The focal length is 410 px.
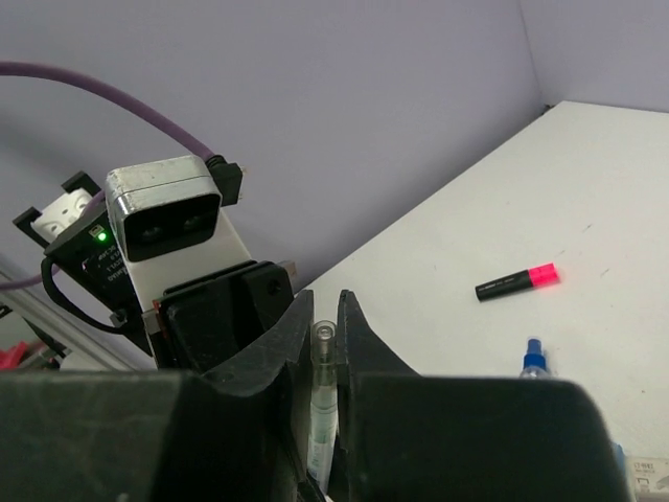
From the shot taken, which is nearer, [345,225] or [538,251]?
[538,251]

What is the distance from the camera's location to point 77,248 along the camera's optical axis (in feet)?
0.74

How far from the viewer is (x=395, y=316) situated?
62.2cm

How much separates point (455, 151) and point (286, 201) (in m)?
0.36

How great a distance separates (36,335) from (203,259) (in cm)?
140.5

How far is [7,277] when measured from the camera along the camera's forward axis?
24.47 inches

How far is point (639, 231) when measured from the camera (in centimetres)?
52.1

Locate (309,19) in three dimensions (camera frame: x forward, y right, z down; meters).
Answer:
(0.650, -0.054, -0.365)

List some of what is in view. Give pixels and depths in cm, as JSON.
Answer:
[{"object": "blue-capped tube", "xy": [533, 358], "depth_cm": 44.2}, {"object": "pink-capped highlighter", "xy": [516, 281], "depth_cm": 53.9}]

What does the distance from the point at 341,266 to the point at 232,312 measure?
0.60m

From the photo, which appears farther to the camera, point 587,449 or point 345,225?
point 345,225

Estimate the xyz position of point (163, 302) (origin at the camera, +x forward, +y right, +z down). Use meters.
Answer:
(0.183, -0.081, 0.025)

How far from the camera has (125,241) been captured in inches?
6.58

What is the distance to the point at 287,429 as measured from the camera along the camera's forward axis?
0.204 feet

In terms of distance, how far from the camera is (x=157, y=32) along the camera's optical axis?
57.8cm

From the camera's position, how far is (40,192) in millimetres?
592

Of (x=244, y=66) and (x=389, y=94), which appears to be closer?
(x=244, y=66)

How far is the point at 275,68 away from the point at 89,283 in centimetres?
52.6
